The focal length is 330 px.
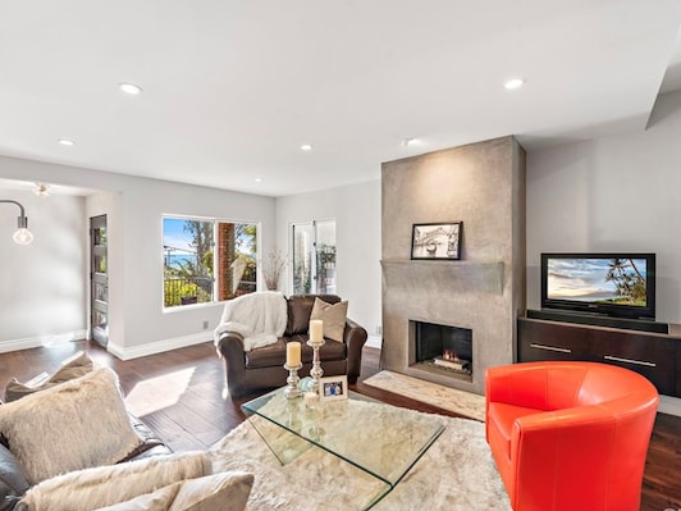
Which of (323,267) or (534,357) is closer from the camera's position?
(534,357)

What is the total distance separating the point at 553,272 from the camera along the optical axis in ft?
11.1

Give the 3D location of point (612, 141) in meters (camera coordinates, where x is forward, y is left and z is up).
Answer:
(3.31, -2.70, 1.13)

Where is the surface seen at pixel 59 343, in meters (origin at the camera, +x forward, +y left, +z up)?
(5.28, 4.50, -1.41)

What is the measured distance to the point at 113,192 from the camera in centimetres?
468

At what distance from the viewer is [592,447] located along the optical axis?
5.05 ft

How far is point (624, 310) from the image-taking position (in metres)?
3.04

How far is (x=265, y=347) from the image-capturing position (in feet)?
11.4

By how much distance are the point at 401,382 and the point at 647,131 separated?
11.2ft

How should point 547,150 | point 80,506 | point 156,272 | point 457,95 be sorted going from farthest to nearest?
point 156,272, point 547,150, point 457,95, point 80,506

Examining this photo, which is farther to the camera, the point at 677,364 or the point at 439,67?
the point at 677,364

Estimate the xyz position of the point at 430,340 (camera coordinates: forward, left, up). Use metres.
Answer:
(4.13, -1.11, -1.05)

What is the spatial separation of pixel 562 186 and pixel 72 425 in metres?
4.41

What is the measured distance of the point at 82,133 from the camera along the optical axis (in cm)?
301

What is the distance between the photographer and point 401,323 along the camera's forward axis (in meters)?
3.99

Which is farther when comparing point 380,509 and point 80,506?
point 380,509

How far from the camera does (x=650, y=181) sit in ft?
10.3

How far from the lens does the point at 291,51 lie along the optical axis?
1.80 m

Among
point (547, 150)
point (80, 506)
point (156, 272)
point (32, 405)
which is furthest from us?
point (156, 272)

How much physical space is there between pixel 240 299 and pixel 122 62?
259 cm

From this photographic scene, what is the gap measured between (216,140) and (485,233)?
282 cm

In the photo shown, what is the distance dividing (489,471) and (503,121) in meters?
2.64

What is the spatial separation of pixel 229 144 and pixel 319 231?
110 inches
